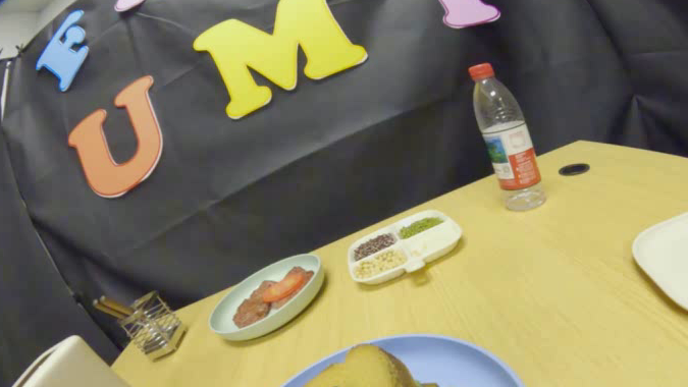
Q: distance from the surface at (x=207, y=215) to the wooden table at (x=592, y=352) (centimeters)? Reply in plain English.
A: Around 78.4 centimeters.
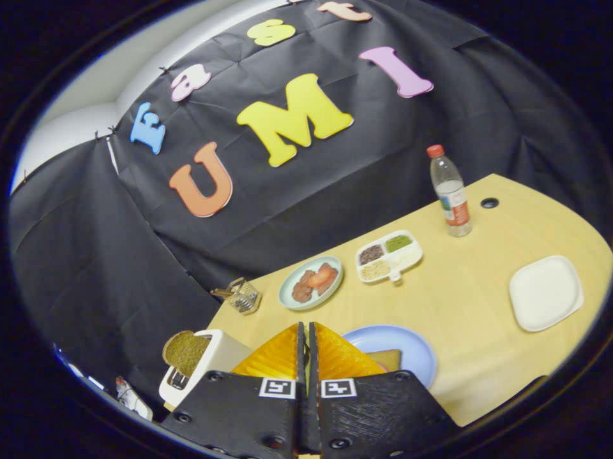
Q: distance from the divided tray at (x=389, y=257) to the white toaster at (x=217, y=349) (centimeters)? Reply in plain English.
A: Around 43.3 centimeters.
